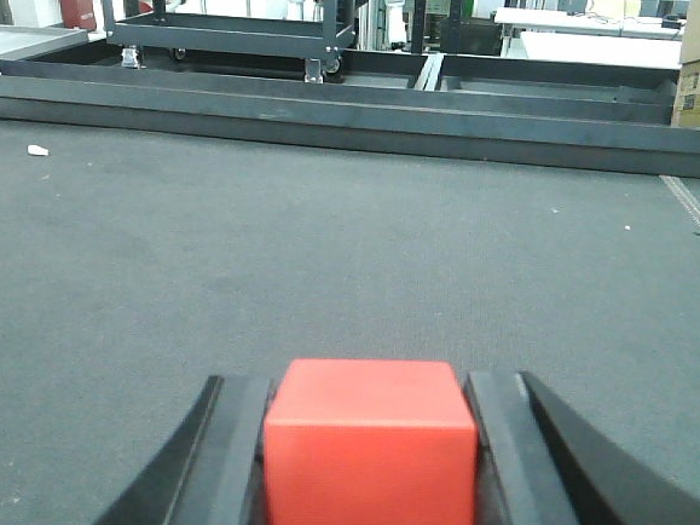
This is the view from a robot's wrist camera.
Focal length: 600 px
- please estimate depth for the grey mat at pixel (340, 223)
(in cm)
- Approximately 77.7 cm.
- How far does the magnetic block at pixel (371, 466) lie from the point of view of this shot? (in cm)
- Approximately 9.3 cm.
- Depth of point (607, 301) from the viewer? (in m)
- Approximately 0.628 m.
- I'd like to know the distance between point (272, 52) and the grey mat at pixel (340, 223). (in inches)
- Approximately 40.7 in.
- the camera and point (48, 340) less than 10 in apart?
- Nope.
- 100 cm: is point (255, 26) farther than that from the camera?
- Yep.
